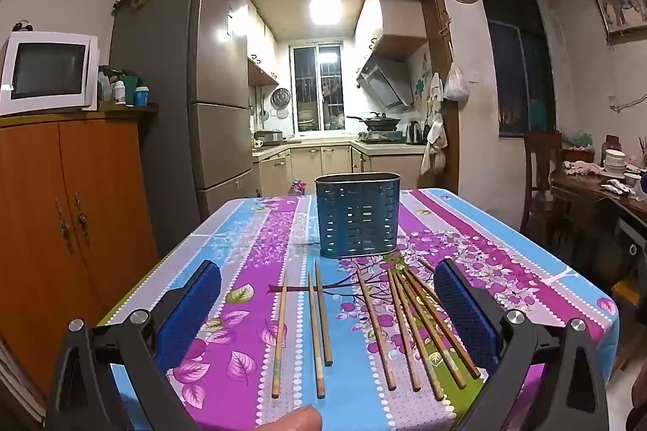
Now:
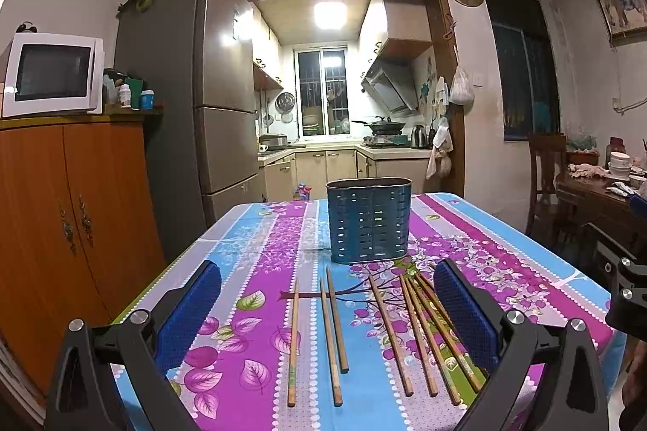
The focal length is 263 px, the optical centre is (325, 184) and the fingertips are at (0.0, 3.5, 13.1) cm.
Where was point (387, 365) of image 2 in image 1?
[371, 358]
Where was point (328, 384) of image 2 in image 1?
[312, 376]
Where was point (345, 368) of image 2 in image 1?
[330, 360]
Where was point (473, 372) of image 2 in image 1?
[457, 368]
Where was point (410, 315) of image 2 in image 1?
[396, 309]
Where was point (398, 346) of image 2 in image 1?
[383, 340]
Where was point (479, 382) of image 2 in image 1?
[463, 378]
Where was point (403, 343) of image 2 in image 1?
[388, 337]
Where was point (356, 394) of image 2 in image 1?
[340, 386]
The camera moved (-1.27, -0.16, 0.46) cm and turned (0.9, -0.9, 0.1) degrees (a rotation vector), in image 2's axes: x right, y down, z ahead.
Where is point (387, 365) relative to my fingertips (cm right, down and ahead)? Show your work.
Same point in image 1: (371, 358)
Lens distortion: too large to triangulate
Estimated depth ≈ 22.4 cm
Right of the camera ≈ 6.5 cm
Down from the camera ≈ 19.1 cm
From the fingertips = (right, down, depth) - fingertips = (6.5, 19.1, 22.4) - (0.0, 3.5, 13.1) = (6.5, 15.6, 9.3) cm
Between the fingers? no
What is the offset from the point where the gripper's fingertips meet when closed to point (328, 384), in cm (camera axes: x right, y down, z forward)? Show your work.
Same point in image 1: (312, 376)
Lens distortion: too large to triangulate
Estimated depth ≈ 20.6 cm
Right of the camera ≈ 0.3 cm
Down from the camera ≈ 19.9 cm
From the fingertips = (right, down, depth) - fingertips = (0.3, 19.9, 20.6) - (0.0, 3.5, 13.1) = (0.3, 16.4, 7.5) cm
Between the fingers? no
